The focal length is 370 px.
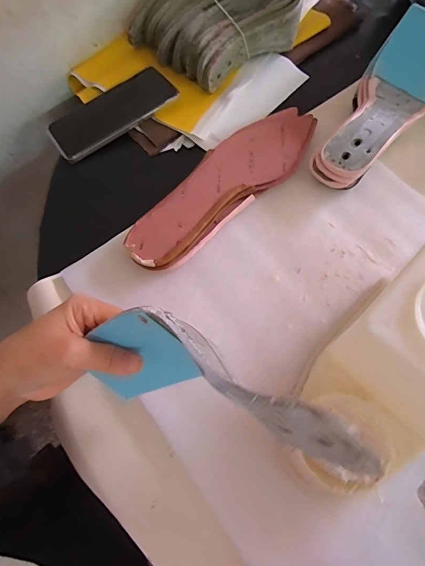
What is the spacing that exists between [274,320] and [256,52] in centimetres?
36.6

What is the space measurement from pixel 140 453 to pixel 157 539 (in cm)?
6.4

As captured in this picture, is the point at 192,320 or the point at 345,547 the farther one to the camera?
the point at 192,320

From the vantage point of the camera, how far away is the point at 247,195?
1.317 ft

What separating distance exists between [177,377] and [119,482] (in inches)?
4.27

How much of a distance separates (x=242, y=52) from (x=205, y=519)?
20.20 inches

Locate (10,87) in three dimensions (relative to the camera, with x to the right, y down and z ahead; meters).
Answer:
(-0.258, -0.251, 0.462)

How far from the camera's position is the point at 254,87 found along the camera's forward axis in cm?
47.7

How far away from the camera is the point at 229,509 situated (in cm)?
28.9

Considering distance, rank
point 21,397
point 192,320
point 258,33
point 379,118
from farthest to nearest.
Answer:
point 258,33
point 379,118
point 192,320
point 21,397

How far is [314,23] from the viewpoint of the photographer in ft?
1.729

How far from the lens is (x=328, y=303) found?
36.0cm

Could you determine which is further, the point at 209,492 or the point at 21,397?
the point at 209,492

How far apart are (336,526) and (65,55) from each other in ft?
1.979

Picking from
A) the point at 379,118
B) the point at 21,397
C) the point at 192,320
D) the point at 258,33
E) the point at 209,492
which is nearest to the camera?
the point at 21,397

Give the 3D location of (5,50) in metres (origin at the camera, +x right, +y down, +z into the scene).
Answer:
(-0.248, -0.279, 0.431)

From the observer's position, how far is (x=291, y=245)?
1.269 feet

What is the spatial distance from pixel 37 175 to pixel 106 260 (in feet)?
0.966

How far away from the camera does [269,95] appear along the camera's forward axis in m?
0.480

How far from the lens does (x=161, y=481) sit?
30.9 centimetres

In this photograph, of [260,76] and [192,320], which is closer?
[192,320]

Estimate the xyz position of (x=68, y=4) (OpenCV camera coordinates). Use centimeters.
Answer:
(-17.9, -34.6, 44.6)

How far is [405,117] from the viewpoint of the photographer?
0.415m
